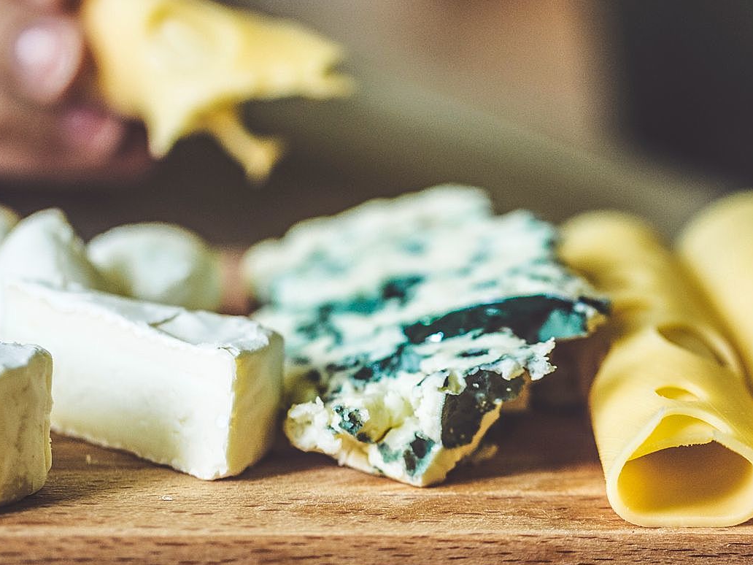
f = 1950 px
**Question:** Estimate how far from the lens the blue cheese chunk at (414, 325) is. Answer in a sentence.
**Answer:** I'd estimate 40.3 cm.

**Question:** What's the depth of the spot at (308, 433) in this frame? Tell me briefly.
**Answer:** Approximately 38.4 cm.

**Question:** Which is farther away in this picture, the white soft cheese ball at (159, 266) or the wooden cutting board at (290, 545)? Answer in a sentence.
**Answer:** The white soft cheese ball sits farther back.

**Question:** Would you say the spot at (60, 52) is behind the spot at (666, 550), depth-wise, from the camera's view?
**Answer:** yep

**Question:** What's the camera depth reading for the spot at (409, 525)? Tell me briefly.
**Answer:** 36.5 cm from the camera.

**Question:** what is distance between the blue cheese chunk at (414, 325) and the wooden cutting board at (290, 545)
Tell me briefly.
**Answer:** 6.4 cm or so.

